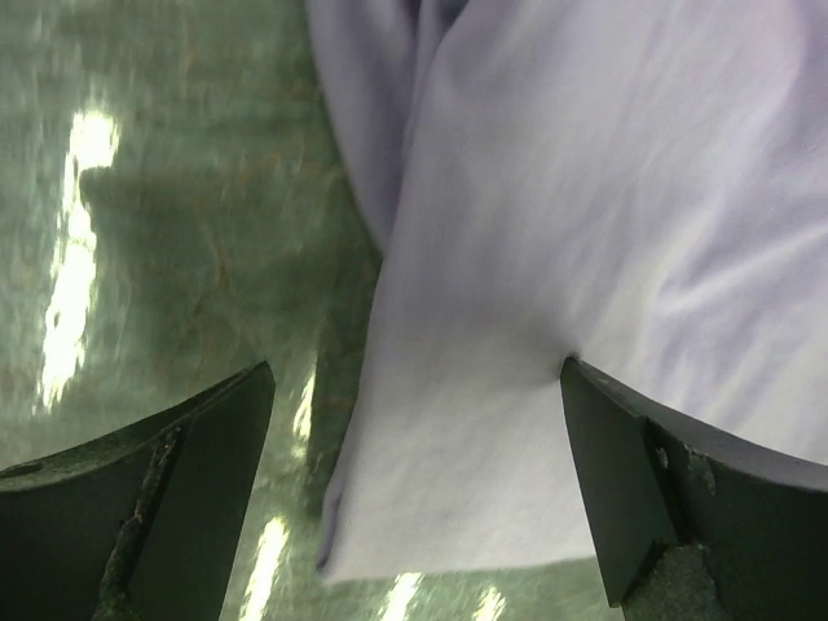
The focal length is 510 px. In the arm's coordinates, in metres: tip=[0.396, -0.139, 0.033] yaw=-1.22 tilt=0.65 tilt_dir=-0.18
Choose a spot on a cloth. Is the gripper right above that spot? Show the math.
Cloth: at (590, 180)
Going straight down, the gripper lands at: (415, 375)
Error right in the image ≈ 0.044 m
Error up in the image ≈ 0.055 m
Image right, in the arm's axes = (cos(yaw), sin(yaw)) = (cos(-1.22), sin(-1.22)) = (0.344, -0.939)
Image up, in the arm's axes = (-sin(yaw), cos(yaw)) = (0.939, 0.344)
Move = error right · image right + error up · image up = 0.044 · (0.344, -0.939) + 0.055 · (0.939, 0.344) = (0.067, -0.022) m
New position = tip + move = (0.396, -0.139) + (0.067, -0.022) = (0.463, -0.161) m
Length of the move = √(0.067² + (-0.022)²) = 0.071 m
Lined up (within 0.02 m)? 0.071 ≥ 0.02, so no
